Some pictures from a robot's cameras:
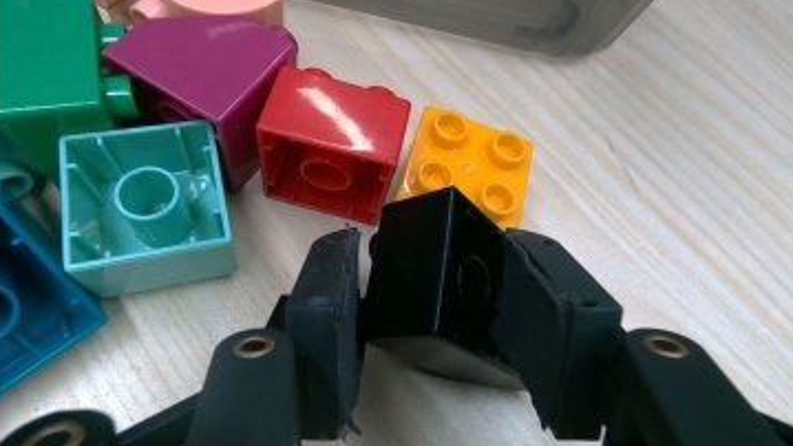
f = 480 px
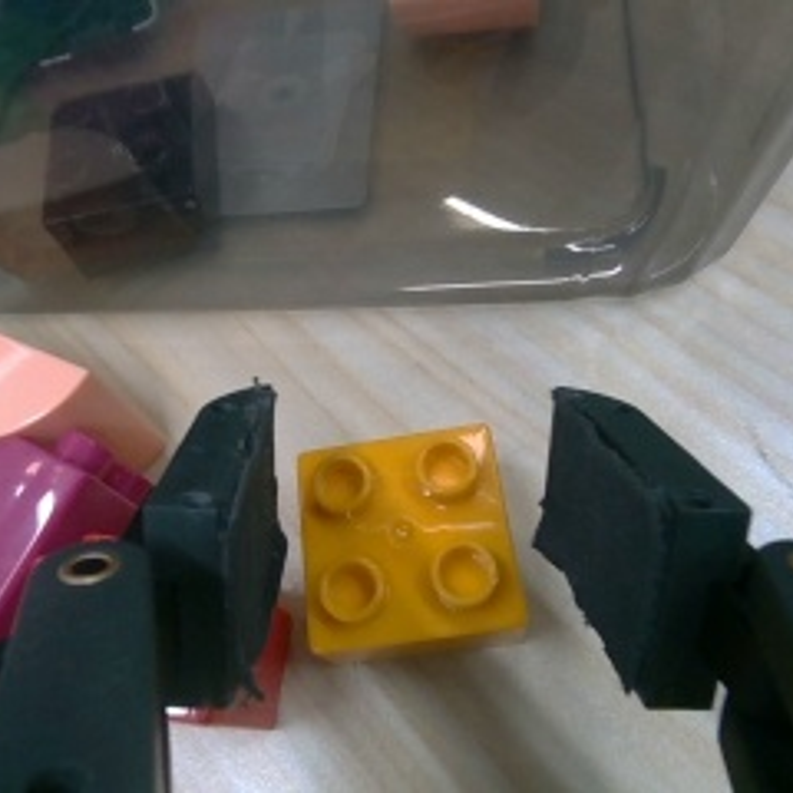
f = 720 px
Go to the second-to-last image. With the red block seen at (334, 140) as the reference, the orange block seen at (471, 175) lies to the right in the picture.
